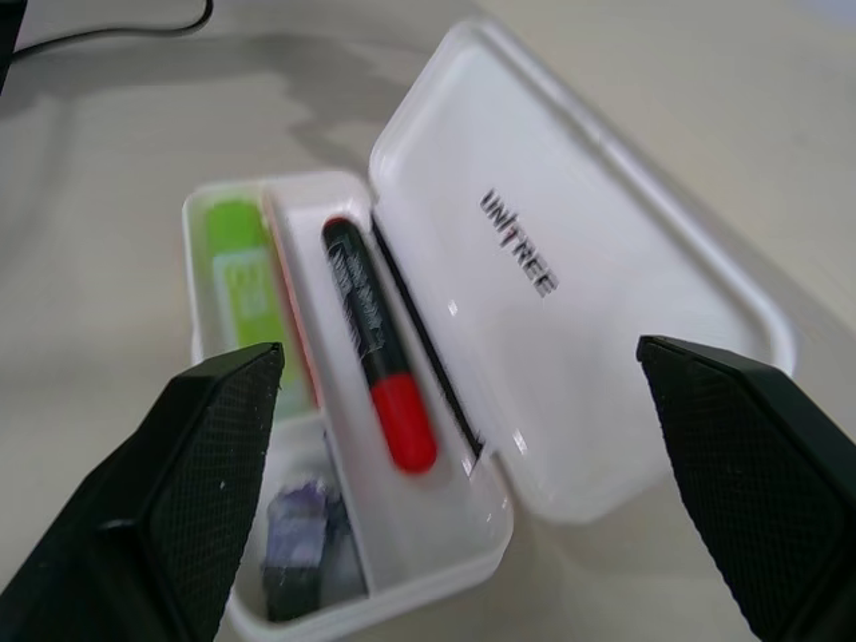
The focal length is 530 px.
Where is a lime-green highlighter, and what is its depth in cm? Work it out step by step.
Location: (254, 306)
Edges: (221, 318), (285, 301)
Span in the image = √((285 - 221)² + (318 - 301)²) = 66 px
Physical span ≈ 2.0 cm
Depth = focal length · physical span / span in the image = 530 · 2.0 / 66 = 16.1 cm
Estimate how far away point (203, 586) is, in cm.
6.5
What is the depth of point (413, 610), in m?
0.117
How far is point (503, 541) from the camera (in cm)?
11.9
